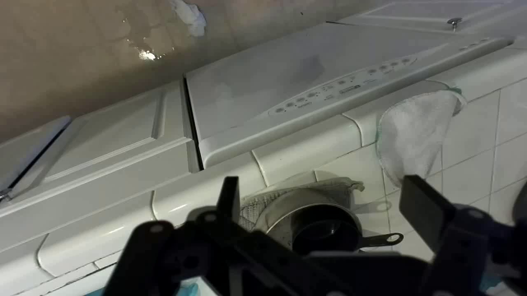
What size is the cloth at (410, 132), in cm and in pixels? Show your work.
Actual size: about 14.2 cm
Endpoints: (387, 177), (433, 91)
Apparent size = sqrt((433 - 387)^2 + (177 - 91)^2) = 98 px
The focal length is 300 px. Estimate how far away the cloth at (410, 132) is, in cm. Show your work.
Depth = focal length * actual size / apparent size = 300 * 14.2 / 98 = 43.5 cm
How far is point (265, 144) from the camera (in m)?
0.497
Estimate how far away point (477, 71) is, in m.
0.469
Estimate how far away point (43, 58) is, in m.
1.113
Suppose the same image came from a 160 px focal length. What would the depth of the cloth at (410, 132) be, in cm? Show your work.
Depth = focal length * actual size / apparent size = 160 * 14.2 / 98 = 23.2 cm
